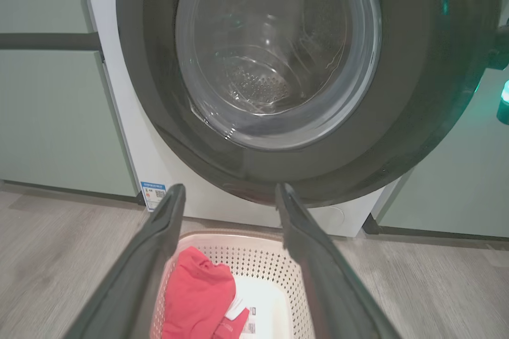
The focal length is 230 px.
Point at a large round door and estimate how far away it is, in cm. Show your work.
Position in the image: (408, 117)
Opposite edges: (142, 104), (468, 104)
Size in pixels = 468 − 142 = 326 px
Physical size ≈ 52.4 cm
Depth = focal length × physical size ÷ size in pixels = 230 × 52.4 ÷ 326 = 37.0 cm
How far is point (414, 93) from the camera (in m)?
0.339
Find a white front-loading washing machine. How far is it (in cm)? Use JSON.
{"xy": [130, 131], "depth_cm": 51.5}
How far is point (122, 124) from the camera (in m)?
0.507
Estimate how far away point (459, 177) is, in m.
0.483
